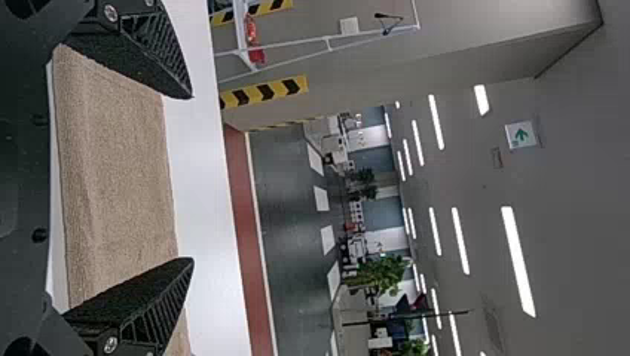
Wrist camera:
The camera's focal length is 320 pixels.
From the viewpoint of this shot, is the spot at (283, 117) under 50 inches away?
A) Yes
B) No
B
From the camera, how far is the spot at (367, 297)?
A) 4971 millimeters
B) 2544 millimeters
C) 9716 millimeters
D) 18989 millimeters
C
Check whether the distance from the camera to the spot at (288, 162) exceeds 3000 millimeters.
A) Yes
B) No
A
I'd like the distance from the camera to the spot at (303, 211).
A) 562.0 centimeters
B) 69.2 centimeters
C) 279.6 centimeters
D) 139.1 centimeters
A
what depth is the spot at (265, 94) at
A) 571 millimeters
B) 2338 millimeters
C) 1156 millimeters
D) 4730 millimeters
B
